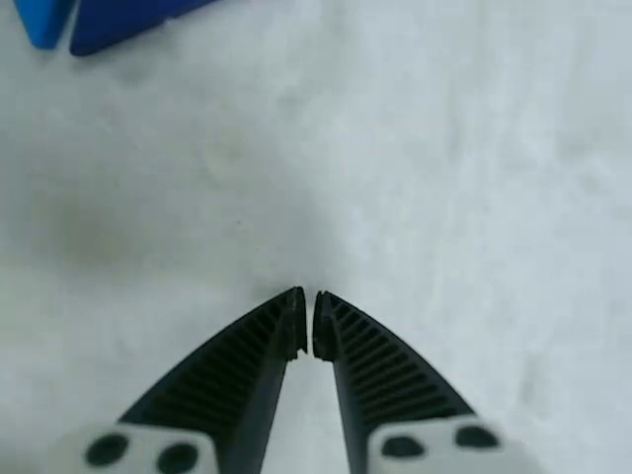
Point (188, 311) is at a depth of 5.1 in.
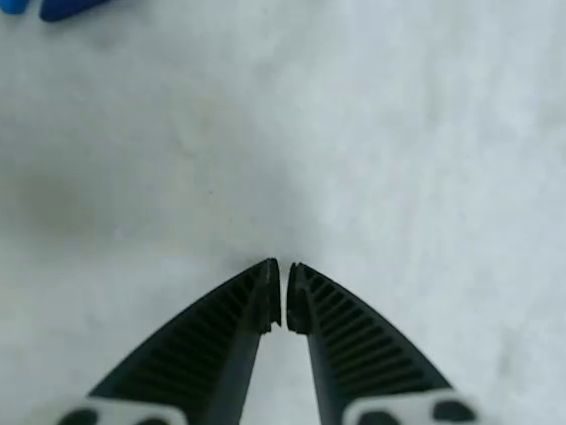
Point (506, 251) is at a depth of 5.0 in.
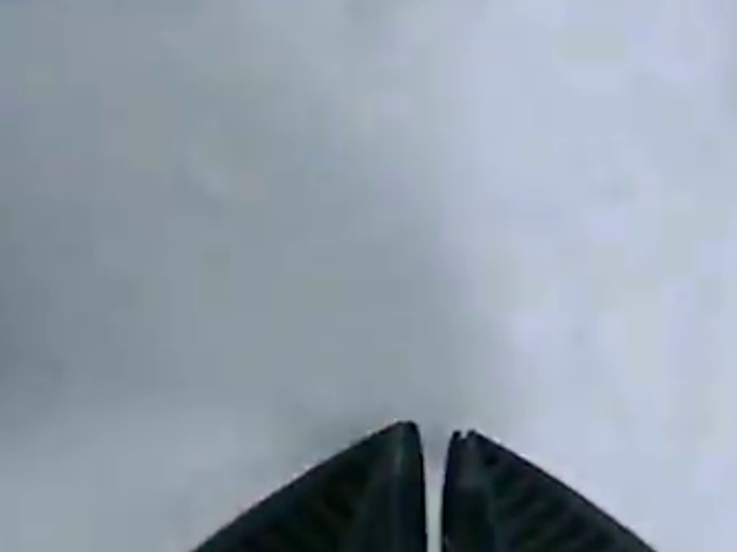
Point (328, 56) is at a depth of 4.4 in.
